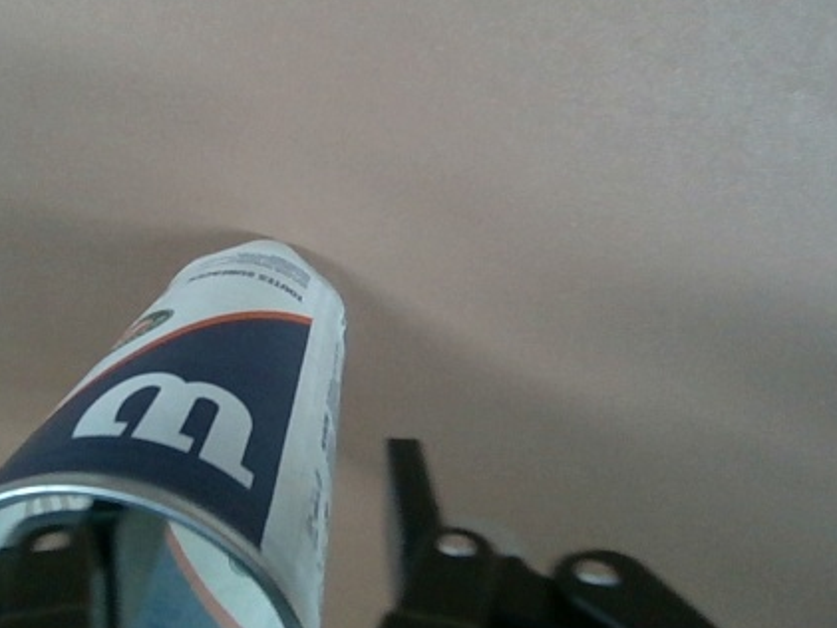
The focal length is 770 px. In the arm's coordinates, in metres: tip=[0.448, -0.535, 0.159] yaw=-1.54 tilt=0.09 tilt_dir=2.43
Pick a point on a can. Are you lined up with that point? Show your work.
Can: at (203, 426)
Spot straight below the gripper: (274, 508)
Offset right in the image ≈ -0.014 m
Offset up in the image ≈ 0.019 m
Image right, in the arm's axes = (cos(yaw), sin(yaw)) = (cos(-1.54), sin(-1.54)) = (0.031, -1.000)
Image up, in the arm's axes = (-sin(yaw), cos(yaw)) = (1.000, 0.031)
Move = offset right × image right + offset up × image up = -0.014 × (0.031, -1.000) + 0.019 × (1.000, 0.031) = (0.019, 0.015) m
Goal = tip + move = (0.448, -0.535) + (0.019, 0.015) = (0.467, -0.520) m
Length of the move = √(0.019² + 0.015²) = 0.024 m
Lined up (within 0.02 m)? 0.024 ≥ 0.02, so no
